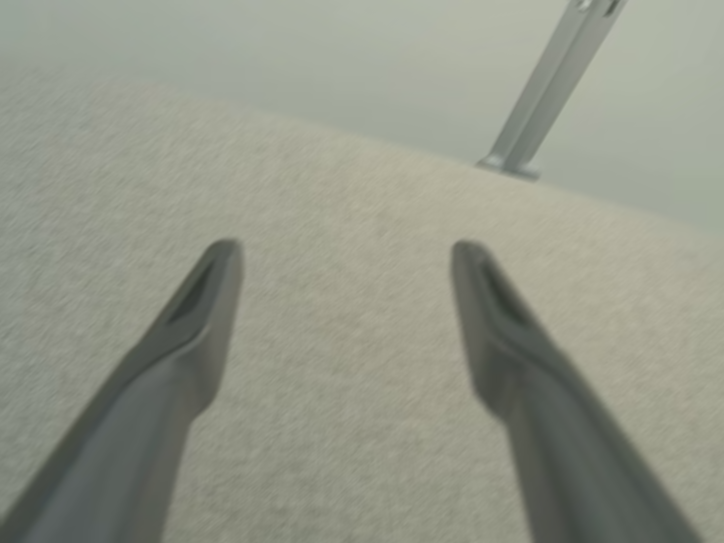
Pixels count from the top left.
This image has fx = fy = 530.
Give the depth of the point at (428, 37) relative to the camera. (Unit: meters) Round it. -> 0.65 m
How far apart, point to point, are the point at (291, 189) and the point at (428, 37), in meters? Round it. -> 0.44 m
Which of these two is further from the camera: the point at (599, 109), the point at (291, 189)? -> the point at (599, 109)
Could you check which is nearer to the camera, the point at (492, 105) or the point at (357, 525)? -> the point at (357, 525)
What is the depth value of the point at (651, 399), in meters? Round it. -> 0.27 m
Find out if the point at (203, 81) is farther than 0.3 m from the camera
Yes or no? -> yes
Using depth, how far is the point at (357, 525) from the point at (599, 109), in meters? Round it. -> 0.72 m
